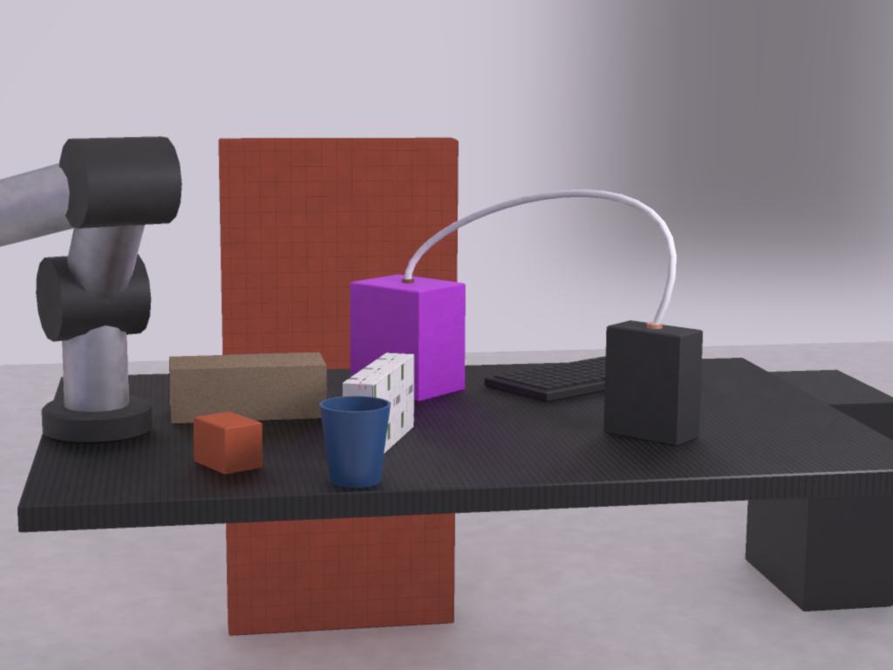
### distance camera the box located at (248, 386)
I'd say 2.01 metres.

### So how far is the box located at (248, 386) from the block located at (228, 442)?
roughly 0.26 metres

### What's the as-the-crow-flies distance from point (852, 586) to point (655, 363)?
Around 1.91 metres.

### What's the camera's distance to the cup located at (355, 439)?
Roughly 1.70 metres.

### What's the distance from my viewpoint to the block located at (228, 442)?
That's 1.76 metres.

